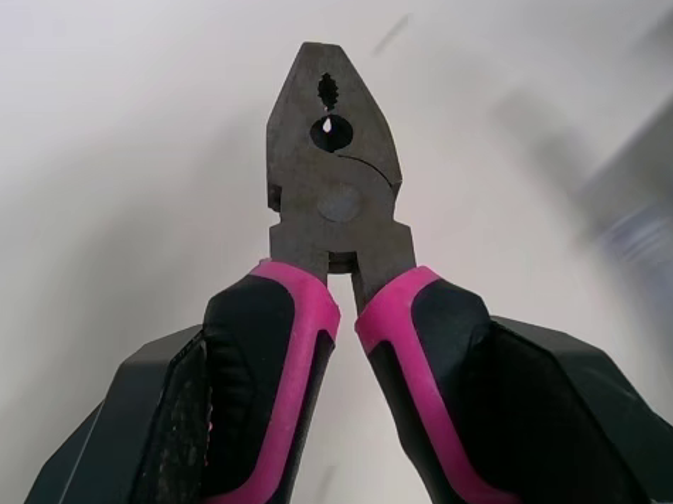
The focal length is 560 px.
A straight line from pixel (x=131, y=375) to the pliers at (x=330, y=157) would be 6.8 cm long.
The scene depth at pixel (x=624, y=136) is 19.7 cm.
Looking through the camera, the pliers at (x=330, y=157) are about 12.0 cm away.
The estimated depth of pixel (x=131, y=375) from the camera is 6.8 cm.
